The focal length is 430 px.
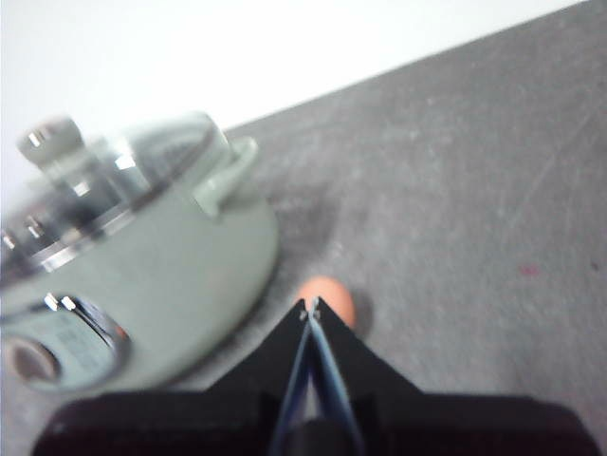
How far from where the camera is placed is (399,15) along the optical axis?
67.8 centimetres

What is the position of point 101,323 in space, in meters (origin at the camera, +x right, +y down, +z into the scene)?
(-0.135, 0.063, 0.279)

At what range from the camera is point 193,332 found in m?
0.308

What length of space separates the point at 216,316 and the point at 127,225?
0.093m

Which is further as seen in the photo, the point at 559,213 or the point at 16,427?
the point at 16,427

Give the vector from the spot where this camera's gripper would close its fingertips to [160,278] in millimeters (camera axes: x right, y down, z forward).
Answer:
(-101, 9, 154)

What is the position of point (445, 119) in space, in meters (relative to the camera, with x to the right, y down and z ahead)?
(0.157, -0.126, 0.502)

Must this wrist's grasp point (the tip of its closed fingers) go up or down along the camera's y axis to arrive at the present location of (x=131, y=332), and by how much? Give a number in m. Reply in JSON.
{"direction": "down", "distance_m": 0.046}

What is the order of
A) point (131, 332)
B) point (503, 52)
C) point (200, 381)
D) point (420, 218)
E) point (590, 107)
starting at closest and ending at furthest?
point (131, 332), point (200, 381), point (420, 218), point (590, 107), point (503, 52)

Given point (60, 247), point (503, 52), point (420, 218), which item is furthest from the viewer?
point (503, 52)

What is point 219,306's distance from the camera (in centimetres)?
31.7

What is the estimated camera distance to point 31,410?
390 millimetres

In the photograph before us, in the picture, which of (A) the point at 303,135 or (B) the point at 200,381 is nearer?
(B) the point at 200,381

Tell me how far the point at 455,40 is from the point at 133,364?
65.0cm

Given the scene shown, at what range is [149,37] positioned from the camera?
0.794 metres

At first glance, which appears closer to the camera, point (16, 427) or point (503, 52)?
point (16, 427)

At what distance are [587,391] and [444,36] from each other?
2.014 feet

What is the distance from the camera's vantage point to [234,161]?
342mm

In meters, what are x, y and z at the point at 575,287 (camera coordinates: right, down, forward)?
(0.157, 0.036, 0.255)

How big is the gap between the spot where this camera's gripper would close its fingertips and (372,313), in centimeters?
18.3

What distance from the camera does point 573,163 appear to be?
0.343 m

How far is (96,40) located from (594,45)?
2.682 feet

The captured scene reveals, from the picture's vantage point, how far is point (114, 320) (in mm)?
282

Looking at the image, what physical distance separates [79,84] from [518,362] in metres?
0.957

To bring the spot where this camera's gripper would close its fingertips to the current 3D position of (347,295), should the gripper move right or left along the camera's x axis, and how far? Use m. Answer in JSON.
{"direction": "right", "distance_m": 0.026}

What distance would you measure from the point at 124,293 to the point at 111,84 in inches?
29.11

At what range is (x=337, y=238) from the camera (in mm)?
401
